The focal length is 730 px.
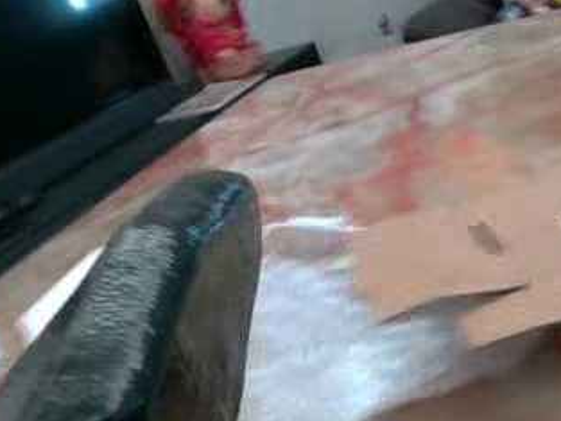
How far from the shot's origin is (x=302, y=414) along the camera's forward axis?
26.5cm

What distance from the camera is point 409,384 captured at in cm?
27.7

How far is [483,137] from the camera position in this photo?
59.6cm

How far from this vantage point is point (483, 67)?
31.24 inches

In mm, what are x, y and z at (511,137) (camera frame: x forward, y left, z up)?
(573, -187, 60)

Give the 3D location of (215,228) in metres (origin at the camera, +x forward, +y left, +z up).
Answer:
(0.079, 0.007, -0.002)

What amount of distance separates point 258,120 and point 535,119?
1.347 ft

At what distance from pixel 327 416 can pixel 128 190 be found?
0.62 m

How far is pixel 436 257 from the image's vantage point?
0.34 metres

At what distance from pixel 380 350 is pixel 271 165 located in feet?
1.51

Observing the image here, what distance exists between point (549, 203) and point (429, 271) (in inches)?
3.28

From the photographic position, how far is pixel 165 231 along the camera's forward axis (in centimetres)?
7.5

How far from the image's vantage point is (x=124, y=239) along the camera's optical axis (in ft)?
0.24

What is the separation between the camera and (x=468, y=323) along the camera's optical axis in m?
0.28

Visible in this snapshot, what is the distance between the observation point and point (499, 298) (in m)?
0.29

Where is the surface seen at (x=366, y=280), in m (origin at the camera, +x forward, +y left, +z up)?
(0.335, -0.040, -0.033)

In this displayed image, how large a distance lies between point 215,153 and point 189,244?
796 millimetres

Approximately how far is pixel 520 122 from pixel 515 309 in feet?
1.17
